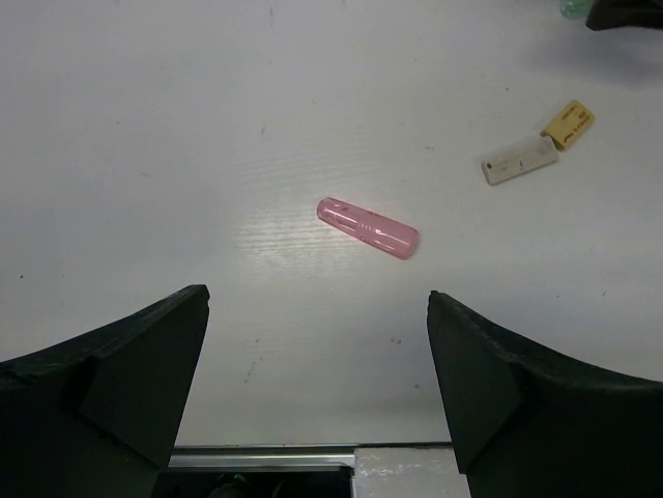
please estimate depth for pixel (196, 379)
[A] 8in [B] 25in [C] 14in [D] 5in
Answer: [C]
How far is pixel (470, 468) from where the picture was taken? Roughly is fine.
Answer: 4in
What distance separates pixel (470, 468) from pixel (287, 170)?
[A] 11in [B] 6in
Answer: [A]
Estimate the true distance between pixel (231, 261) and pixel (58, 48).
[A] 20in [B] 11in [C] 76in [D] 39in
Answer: [B]
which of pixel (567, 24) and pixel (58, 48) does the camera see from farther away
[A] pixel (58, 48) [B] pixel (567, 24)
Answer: [A]
